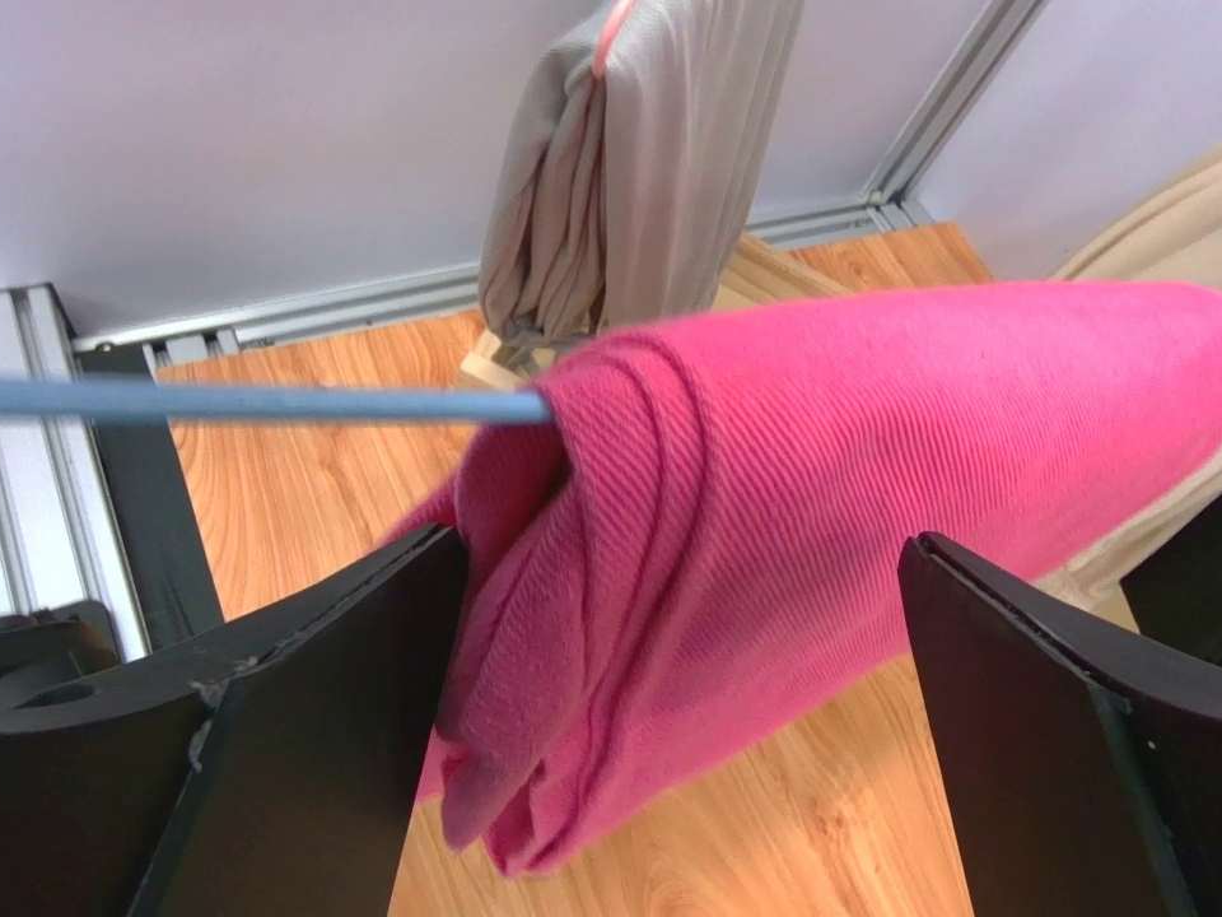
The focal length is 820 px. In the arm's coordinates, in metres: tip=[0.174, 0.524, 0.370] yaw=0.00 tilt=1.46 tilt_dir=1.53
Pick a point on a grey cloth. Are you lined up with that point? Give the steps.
Grey cloth: at (638, 142)
Where the gripper would land if lowered straight down: (678, 549)
Offset right in the picture ≈ 0.005 m (as if seen from straight overhead; perspective puts the point's pixel left of the landing spot)
Offset up in the picture ≈ 0.205 m
Picture right, in the arm's axes = (cos(yaw), sin(yaw)) = (cos(0.00), sin(0.00)) = (1.000, 0.000)
Picture up, in the arm's axes = (-sin(yaw), cos(yaw)) = (0.000, 1.000)
Move = offset right × picture right + offset up × picture up = 0.005 × (1.000, 0.000) + 0.205 × (0.000, 1.000) = (0.005, 0.205) m
Target = tip + move = (0.174, 0.524) + (0.005, 0.205) = (0.179, 0.729) m
Distance to move = √(0.005² + 0.205²) = 0.205 m
Lined up (within 0.02 m)? 0.205 ≥ 0.02, so no
